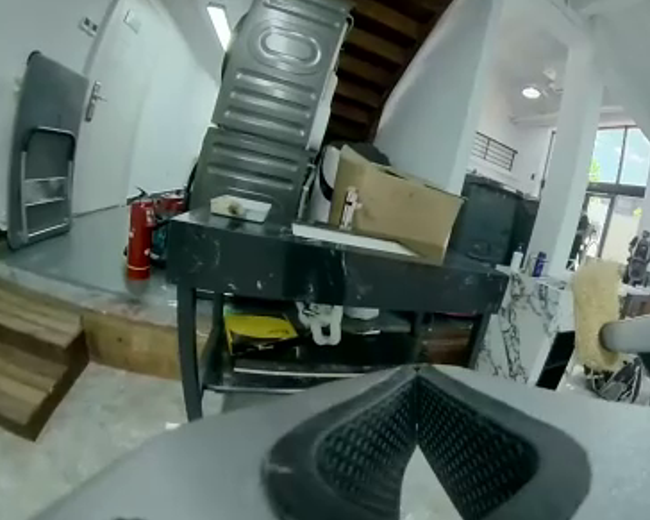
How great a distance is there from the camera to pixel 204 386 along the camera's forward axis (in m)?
0.841

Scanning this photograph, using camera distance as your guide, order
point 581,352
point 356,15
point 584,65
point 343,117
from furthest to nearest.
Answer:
point 343,117, point 356,15, point 584,65, point 581,352

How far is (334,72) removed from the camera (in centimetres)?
131.5

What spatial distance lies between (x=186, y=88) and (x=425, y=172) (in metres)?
3.733

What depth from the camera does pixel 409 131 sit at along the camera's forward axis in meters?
2.094

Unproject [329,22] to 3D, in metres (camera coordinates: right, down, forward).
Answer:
(-0.058, -1.197, 1.114)

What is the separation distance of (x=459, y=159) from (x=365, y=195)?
2.361ft

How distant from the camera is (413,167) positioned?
1911mm

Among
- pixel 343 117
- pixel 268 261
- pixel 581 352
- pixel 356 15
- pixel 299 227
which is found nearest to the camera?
pixel 581 352

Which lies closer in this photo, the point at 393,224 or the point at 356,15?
the point at 393,224

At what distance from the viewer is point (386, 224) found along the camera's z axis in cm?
120.2

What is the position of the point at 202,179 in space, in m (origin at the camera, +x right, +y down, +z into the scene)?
(-0.597, -0.368, 1.285)

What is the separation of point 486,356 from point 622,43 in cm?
280.0

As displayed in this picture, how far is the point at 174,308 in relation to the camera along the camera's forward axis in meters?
1.332

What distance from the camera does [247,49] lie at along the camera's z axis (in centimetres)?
112.0

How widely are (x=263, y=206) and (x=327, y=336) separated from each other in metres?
0.571

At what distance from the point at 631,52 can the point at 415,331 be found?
2.986m

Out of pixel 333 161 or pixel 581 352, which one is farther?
pixel 333 161

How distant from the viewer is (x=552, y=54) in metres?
2.141

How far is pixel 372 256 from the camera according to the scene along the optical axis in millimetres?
698

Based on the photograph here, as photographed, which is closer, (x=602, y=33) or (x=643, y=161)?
(x=602, y=33)

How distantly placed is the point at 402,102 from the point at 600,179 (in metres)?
5.907

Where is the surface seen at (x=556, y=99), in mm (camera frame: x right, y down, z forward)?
(4027, -2981, 3188)
